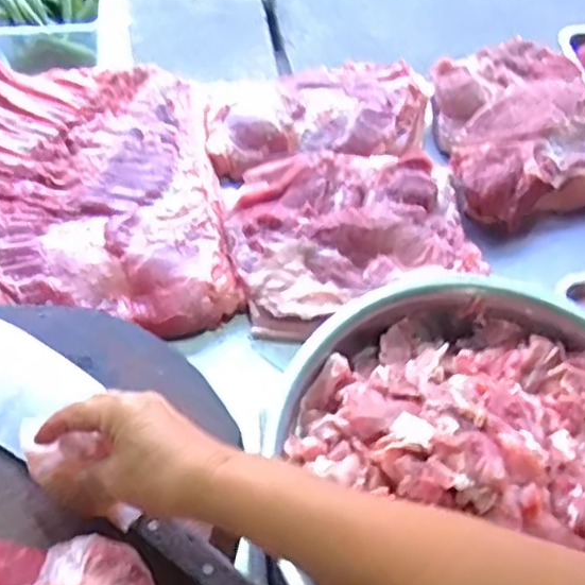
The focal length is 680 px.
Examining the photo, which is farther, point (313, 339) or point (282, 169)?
point (282, 169)

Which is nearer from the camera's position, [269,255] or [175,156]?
[269,255]

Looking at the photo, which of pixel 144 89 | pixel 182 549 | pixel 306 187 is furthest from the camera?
pixel 144 89

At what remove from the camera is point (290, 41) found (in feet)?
7.350

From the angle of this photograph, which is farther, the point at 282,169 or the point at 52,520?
the point at 282,169

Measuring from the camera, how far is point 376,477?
523mm

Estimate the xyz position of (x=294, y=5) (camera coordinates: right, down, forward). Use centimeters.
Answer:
(0.7, -101.0, 239.3)

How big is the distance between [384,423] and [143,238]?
1.182 feet

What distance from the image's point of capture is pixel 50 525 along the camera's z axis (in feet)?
1.745

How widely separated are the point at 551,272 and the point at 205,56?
1.623m

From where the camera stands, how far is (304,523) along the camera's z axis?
370 mm

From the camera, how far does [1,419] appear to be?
569mm

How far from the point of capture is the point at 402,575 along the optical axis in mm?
341

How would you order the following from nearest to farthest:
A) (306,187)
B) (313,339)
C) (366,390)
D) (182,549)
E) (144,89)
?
(182,549) → (366,390) → (313,339) → (306,187) → (144,89)

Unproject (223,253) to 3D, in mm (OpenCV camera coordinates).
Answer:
(-79, -45, 774)

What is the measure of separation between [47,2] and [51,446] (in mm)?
704

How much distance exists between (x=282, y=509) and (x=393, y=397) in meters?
0.226

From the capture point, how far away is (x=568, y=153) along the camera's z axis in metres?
0.855

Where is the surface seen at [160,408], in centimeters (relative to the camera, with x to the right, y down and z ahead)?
(-8.6, 7.5, 44.2)

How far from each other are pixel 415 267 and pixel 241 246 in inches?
7.64

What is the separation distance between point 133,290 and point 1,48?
45.6 centimetres

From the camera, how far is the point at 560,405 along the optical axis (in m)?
0.595

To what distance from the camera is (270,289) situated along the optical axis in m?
0.737
